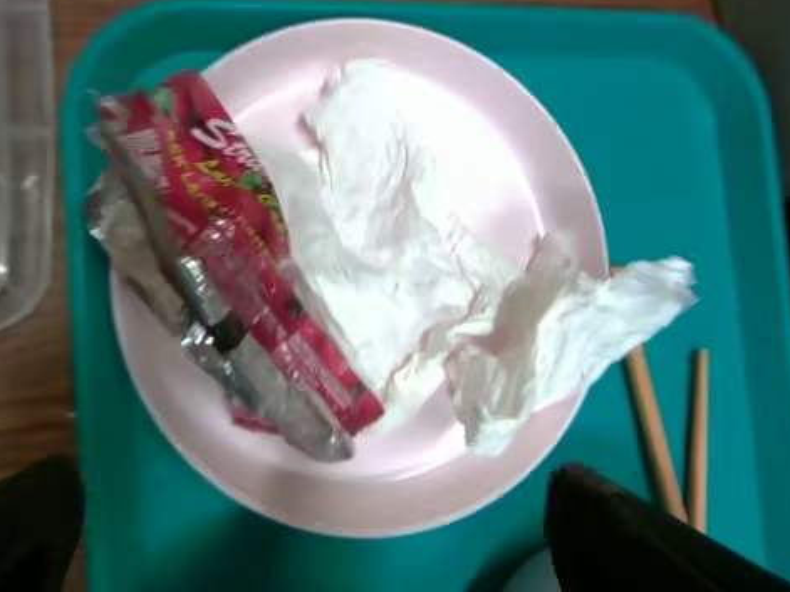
**Question:** From which side should air be blown at the red snack wrapper seen at <228, 280> to move it toward the photo's middle, right or left?
**Answer:** left

**Question:** Turn the picture upside down. Is the red snack wrapper seen at <228, 280> now to the left or right of the white tissue seen at <433, 290>?
**Answer:** right

**Question:** Is the horizontal gap from the teal tray seen at <718, 190> to the right edge bigger than half the image width?
**Answer:** no

